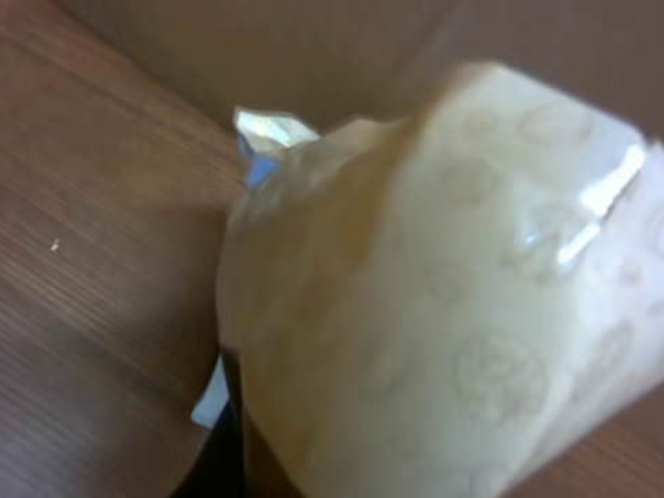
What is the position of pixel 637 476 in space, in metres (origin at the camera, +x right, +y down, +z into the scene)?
(0.218, 0.164, 0.345)

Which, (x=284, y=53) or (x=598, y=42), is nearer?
(x=598, y=42)

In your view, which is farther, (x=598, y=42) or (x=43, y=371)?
(x=43, y=371)

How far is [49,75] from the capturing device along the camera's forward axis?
0.862 feet

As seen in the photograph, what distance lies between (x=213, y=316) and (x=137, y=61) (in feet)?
0.60

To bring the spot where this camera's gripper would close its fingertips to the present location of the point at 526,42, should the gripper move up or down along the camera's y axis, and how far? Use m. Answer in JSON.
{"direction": "up", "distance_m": 0.121}

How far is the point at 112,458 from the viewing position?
0.21 m

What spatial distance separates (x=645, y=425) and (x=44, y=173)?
0.45 metres

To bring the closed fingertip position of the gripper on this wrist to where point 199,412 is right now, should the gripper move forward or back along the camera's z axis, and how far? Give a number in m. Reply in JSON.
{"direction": "forward", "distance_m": 0.134}

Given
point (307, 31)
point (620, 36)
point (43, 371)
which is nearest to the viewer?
point (620, 36)

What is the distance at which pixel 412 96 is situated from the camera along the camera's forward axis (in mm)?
237

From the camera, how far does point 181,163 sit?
0.918ft

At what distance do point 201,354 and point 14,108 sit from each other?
183 millimetres

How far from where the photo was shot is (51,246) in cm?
22.8

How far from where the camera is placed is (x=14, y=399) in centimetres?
19.7

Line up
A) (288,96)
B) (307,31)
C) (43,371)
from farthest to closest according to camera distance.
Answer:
1. (288,96)
2. (307,31)
3. (43,371)

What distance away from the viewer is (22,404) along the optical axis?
19.7cm

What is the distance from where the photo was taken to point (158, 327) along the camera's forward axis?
23.7 centimetres

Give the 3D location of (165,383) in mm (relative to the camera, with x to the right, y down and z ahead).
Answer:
(-88, 71, 228)

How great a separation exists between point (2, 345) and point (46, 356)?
21mm

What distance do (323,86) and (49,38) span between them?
0.18 m

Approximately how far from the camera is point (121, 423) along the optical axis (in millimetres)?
213

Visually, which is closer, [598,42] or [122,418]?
[598,42]

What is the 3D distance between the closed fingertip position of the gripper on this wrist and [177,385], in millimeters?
159

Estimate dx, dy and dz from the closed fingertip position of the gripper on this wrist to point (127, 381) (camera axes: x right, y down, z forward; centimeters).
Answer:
(-9.5, 3.4, 12.6)

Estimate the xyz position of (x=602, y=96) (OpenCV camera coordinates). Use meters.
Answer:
(0.113, -0.064, 0.199)

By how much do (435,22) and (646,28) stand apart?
0.257 ft
